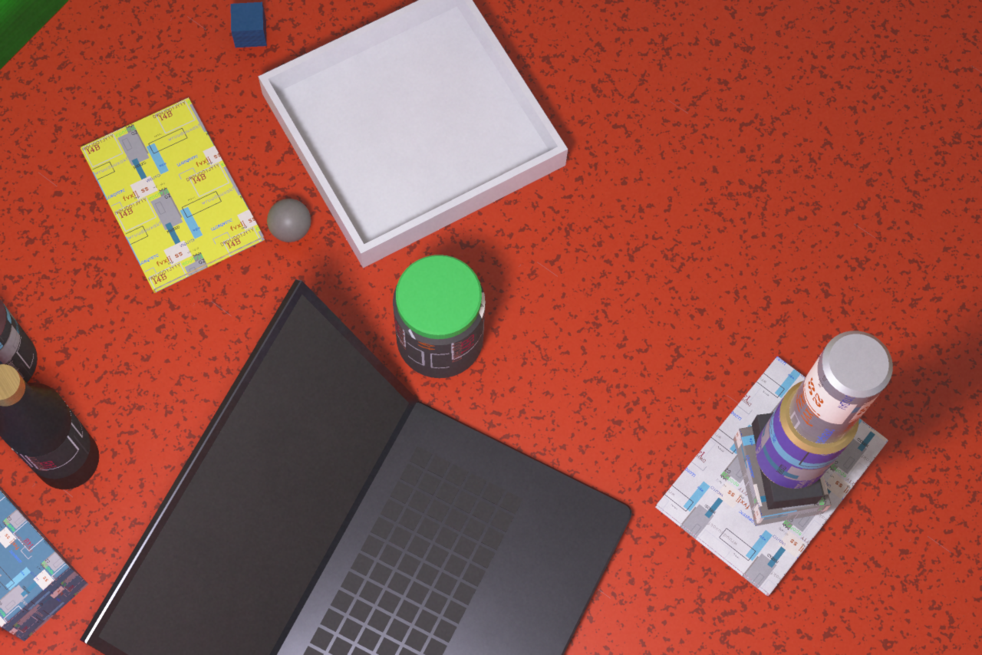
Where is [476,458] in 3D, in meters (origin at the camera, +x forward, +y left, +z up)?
(1.489, 0.014, -0.123)

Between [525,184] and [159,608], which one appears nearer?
[159,608]

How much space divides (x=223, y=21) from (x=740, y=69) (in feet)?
1.775

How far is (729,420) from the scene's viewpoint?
1508 millimetres

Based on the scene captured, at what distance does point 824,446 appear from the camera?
1.305 m

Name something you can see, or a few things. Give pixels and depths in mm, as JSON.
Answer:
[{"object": "can", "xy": [840, 386], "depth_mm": 1183}, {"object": "tray", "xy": [412, 123], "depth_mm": 1618}]

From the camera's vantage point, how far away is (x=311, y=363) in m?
1.381

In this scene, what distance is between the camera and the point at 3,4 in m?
1.925

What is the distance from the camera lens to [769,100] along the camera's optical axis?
1639mm

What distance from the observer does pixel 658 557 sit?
4.830 ft

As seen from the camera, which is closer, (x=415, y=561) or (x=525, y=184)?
(x=415, y=561)

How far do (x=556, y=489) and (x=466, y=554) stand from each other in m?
0.104

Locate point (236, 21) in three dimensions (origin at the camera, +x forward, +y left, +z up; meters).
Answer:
(1.621, 0.260, 0.313)

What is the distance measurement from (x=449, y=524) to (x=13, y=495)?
16.04 inches

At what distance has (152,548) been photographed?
4.193ft

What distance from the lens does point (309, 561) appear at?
1.431 meters

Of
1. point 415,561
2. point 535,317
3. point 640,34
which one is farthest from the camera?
point 640,34

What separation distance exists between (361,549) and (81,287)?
0.384m
